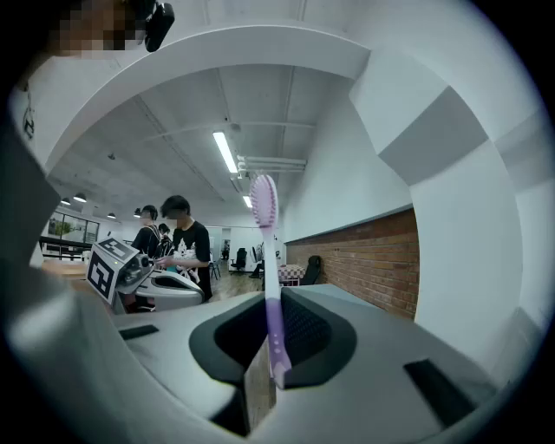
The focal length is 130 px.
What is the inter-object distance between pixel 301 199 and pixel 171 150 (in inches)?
126.86

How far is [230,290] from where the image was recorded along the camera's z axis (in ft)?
10.142

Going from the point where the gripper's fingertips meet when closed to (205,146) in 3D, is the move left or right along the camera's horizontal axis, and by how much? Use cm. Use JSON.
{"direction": "left", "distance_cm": 152.6}

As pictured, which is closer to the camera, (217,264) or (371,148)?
(371,148)

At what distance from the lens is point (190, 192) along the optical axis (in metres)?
4.685

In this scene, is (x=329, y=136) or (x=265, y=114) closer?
(x=329, y=136)

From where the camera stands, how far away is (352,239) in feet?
3.791

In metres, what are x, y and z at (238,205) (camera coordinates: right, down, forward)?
(-1.664, -0.624, 5.430)

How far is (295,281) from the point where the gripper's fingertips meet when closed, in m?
2.805

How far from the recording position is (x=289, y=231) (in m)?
3.925

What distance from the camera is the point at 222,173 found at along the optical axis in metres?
3.466

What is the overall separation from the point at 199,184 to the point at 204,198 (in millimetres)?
1325

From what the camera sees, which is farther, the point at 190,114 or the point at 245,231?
the point at 245,231

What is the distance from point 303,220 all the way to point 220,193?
3.779 m

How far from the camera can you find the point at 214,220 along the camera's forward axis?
17.226 ft

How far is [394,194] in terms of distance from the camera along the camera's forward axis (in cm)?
57.1

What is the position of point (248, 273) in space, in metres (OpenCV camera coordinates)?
(-1.207, 2.245, 5.232)

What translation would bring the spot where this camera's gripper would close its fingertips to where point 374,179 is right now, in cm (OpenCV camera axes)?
(64.2, -31.9, 61.3)

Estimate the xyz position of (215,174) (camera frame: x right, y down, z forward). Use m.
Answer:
(-1.819, -1.356, 3.543)

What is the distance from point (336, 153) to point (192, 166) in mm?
3440

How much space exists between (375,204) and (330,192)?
0.654 meters

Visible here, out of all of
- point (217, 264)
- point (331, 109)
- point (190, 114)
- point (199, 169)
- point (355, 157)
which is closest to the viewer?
point (355, 157)

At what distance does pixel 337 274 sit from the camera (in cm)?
136.8

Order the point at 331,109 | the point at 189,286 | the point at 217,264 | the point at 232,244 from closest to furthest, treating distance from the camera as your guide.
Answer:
the point at 189,286 → the point at 331,109 → the point at 217,264 → the point at 232,244

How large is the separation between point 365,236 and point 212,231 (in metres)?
5.874

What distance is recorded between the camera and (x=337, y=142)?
1.141 meters

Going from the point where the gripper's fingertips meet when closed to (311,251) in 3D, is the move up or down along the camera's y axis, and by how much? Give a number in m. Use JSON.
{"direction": "down", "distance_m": 0.504}
